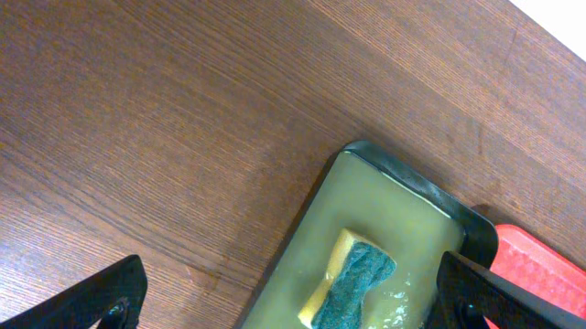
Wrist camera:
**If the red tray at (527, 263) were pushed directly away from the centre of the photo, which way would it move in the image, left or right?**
right

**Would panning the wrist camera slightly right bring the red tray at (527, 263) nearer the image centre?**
yes

